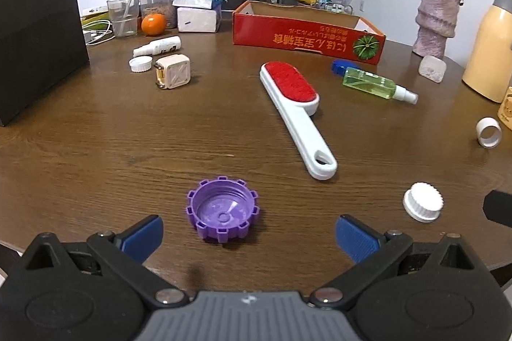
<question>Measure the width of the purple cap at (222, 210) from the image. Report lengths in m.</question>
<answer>0.050</answer>
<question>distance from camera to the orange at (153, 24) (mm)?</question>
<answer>581</answer>
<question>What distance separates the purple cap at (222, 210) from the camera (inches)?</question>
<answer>8.2</answer>
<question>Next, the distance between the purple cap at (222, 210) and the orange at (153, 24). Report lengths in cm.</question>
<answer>55.7</answer>
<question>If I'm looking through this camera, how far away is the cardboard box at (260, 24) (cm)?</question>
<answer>51.1</answer>
